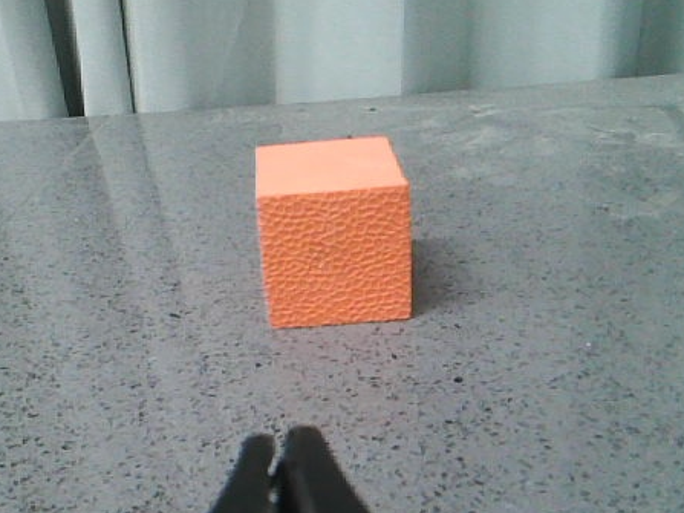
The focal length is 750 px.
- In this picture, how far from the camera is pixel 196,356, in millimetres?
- Its depth is about 293 millimetres.
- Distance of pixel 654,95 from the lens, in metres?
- About 0.59 metres.
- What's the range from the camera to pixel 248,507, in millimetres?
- The depth is 87 millimetres.
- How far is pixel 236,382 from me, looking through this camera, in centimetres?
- Roughly 28 centimetres.
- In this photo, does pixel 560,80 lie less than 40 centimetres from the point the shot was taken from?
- No.
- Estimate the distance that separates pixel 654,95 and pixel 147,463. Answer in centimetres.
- The distance is about 50 centimetres.
